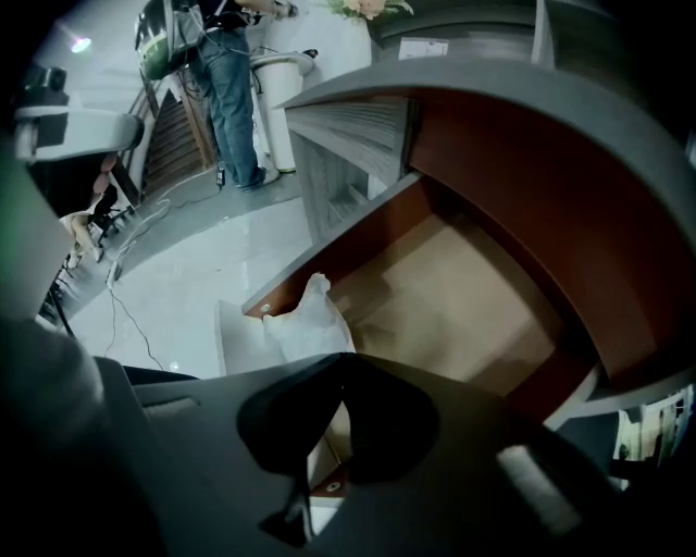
<question>How far does the camera sit from the open drawer at column 457, row 293 (centimeters)?</question>
<answer>12.0 cm</answer>
<question>How far is the spot at column 414, row 251 from me, looking through this camera (centimeters)?</question>
<answer>14.7 cm</answer>
<question>How far away from the viewer does the spot at column 290, row 307 sit (centimeters)?</question>
<answer>16.3 cm</answer>
<question>Checking: how far is the spot at column 362, row 238 from my camera right now (centimeters)?</question>
<answer>13.8 cm</answer>
<question>what is distance of the spot at column 289, row 291 to the camera
Report lengths in centimeters.</question>
<answer>14.7 cm</answer>
<question>Could you check if the spot at column 361, row 145 is closer to the camera than 31 cm?</question>
<answer>yes</answer>
<question>Quick one: depth of the spot at column 269, row 319 (centimeters)?</question>
<answer>15.3 cm</answer>
<question>In this photo, does the spot at column 374, row 238 lie less than 10 cm from the point the shot was taken from?</question>
<answer>no</answer>
